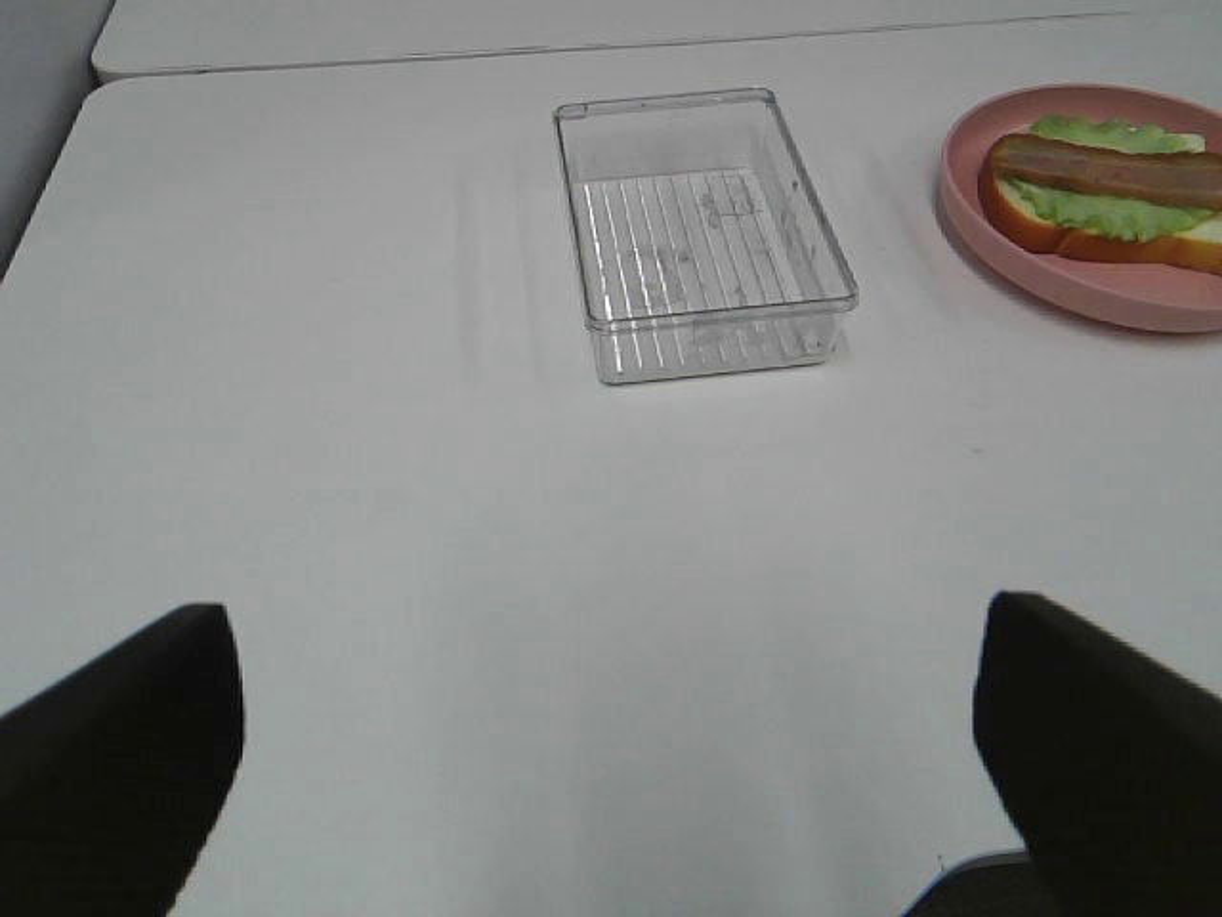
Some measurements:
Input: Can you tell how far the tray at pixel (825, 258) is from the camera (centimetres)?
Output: Roughly 49.4 centimetres.
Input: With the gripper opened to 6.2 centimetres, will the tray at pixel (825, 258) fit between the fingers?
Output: Nope.
